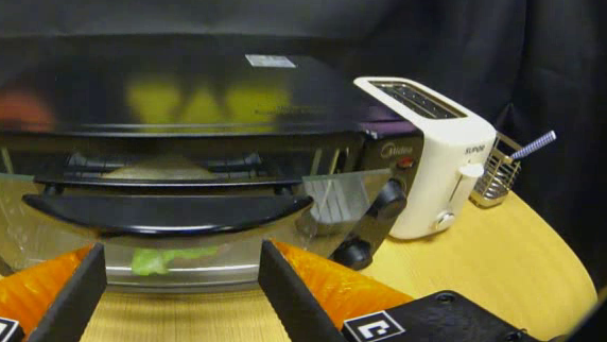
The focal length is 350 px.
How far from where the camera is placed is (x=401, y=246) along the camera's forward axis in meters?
0.391

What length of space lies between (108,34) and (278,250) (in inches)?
21.07

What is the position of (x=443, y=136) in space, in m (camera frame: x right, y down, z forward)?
(0.139, -0.030, 0.312)

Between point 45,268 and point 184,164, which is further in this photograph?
point 184,164

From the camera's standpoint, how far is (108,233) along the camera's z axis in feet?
0.417

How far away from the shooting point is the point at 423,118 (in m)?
0.332

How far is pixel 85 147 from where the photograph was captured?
5.92 inches

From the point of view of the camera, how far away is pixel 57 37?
0.424 metres

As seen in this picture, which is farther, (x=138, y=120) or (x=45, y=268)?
(x=138, y=120)

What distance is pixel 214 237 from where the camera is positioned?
146 millimetres

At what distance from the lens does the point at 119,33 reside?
467mm

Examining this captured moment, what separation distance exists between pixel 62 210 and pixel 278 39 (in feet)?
1.795

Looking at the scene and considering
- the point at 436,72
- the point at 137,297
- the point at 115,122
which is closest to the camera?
the point at 115,122

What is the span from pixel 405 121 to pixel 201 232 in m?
0.165

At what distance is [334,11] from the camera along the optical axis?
1.930 ft

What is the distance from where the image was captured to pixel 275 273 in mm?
136

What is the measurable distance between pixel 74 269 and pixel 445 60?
2.681 feet

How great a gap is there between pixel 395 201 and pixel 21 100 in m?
0.277

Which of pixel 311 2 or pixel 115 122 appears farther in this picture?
pixel 311 2

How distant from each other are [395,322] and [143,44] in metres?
0.583

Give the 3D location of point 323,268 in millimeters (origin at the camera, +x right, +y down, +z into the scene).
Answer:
(11, 45, 136)

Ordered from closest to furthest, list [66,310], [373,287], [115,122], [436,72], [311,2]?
[66,310]
[373,287]
[115,122]
[311,2]
[436,72]

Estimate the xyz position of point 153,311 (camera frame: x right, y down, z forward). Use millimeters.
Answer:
(-117, 148, 258)
